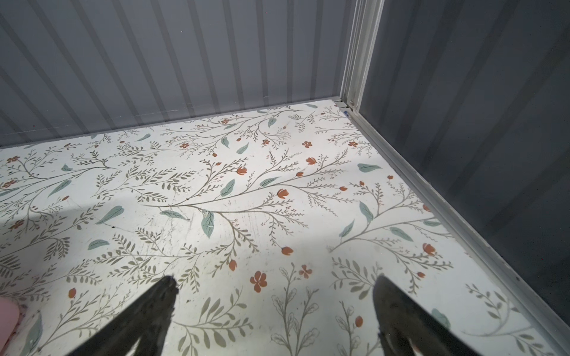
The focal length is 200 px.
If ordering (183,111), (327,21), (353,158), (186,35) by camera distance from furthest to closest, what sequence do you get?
(183,111)
(327,21)
(186,35)
(353,158)

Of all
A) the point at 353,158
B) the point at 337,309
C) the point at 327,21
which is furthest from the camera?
the point at 327,21

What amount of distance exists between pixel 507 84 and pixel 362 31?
0.268 metres

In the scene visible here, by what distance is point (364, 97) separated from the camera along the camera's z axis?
45.3 cm

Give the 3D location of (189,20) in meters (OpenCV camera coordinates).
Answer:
(-0.147, -0.250, 0.347)

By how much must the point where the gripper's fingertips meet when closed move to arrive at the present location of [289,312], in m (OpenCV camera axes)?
(0.014, 0.062, 0.079)

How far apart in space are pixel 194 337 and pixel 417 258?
216 mm

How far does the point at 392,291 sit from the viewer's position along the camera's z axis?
3.16 inches

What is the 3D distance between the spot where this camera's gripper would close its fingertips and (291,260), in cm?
11.5

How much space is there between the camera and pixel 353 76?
17.61 inches

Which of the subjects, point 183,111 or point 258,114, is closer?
point 258,114

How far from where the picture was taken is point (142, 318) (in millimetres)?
72

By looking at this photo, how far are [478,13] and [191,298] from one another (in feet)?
1.335

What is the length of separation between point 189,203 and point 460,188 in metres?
0.366

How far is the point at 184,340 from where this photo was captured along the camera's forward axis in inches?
6.42

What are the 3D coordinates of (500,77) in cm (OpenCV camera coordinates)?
(23.8, -9.5, 21.0)

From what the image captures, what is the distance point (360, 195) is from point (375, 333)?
13.8 cm

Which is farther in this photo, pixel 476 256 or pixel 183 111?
pixel 183 111

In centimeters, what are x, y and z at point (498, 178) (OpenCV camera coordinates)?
(25.5, 0.5, 22.7)

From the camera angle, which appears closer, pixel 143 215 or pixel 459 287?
pixel 459 287

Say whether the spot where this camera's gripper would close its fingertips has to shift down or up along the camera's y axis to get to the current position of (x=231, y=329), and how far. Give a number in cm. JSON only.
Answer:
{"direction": "down", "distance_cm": 7.1}

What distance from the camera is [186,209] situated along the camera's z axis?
255 mm

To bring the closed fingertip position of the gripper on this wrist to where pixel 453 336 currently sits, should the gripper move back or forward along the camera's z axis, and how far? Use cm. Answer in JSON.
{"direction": "back", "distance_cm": 3.4}

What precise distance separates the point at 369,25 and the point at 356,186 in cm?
31.4

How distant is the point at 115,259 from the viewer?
21.5 cm

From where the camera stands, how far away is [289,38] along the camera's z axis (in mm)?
394

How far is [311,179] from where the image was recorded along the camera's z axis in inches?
11.01
